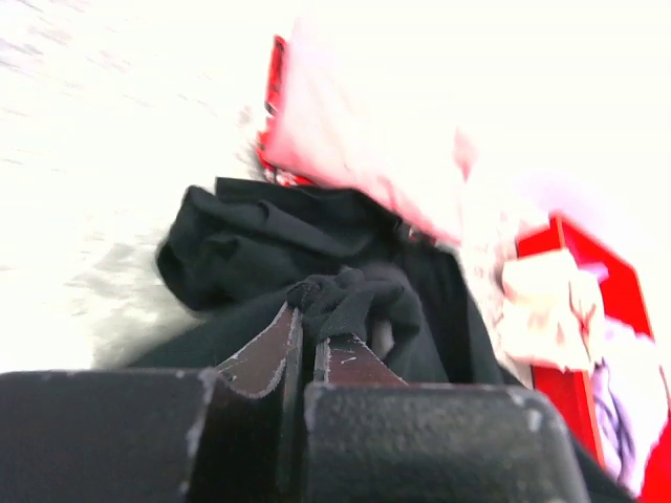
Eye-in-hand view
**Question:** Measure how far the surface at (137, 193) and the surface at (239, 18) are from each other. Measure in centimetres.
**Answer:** 24.6

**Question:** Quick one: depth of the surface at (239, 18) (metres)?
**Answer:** 0.437

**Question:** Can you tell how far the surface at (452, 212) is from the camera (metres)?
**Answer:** 0.469

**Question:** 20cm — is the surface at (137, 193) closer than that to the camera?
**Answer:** No.

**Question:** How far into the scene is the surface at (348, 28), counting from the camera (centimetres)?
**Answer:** 45.4

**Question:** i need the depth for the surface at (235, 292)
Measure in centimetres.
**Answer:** 30.1

